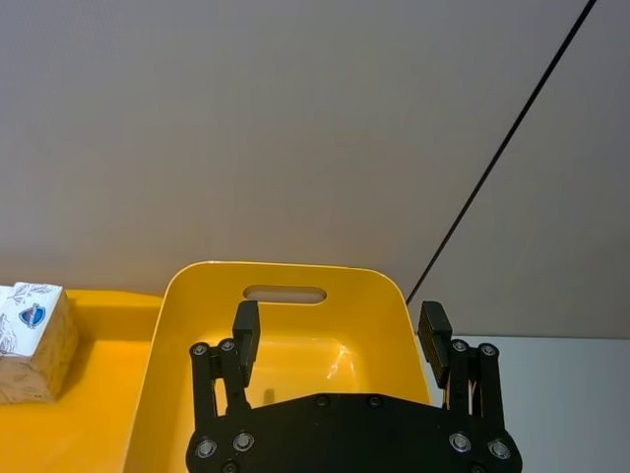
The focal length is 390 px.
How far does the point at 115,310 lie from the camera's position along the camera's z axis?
1.140 ft

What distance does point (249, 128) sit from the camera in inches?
9.42

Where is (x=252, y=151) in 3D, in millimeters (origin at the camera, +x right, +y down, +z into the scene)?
(-42, -55, 252)

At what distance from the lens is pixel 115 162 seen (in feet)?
0.829

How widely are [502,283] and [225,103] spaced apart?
12.44 inches

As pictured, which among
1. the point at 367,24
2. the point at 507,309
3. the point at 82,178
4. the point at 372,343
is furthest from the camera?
the point at 507,309

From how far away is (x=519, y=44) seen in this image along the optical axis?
208 mm

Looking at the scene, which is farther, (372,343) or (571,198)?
(372,343)

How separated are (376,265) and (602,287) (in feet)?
0.830

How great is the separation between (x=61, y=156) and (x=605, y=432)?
579 millimetres

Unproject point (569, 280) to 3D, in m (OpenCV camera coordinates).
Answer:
(0.257, 0.045, 0.390)

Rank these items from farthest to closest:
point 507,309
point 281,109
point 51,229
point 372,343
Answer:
point 507,309 → point 372,343 → point 51,229 → point 281,109

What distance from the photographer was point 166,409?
31.3cm

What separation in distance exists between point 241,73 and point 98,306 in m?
0.251

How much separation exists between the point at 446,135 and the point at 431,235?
10.0 centimetres

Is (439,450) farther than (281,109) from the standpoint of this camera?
No

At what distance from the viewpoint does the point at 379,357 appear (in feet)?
1.232

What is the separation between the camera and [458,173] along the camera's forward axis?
27.6 cm

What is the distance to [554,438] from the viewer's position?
407 mm

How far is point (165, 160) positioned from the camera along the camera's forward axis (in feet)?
0.834

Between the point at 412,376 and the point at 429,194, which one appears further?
the point at 412,376

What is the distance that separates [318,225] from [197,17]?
0.167 m

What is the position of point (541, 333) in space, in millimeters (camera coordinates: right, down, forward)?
(282, 122, 480)
